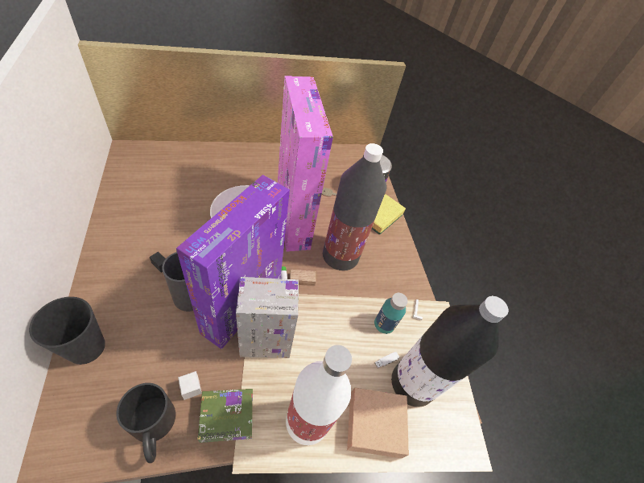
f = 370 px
The mug at (145, 414) — depth (mm)?

The mug at (145, 414) sits about 611 mm away.

Work out how far the box at (225, 415) is from the camera's viewpoint. (Unit: mm)

The box at (225, 415) sits about 604 mm away.

Now find how far the mug at (145, 414) is from the bottle at (449, 351). (Unit: mm)

I'd say 496 mm.

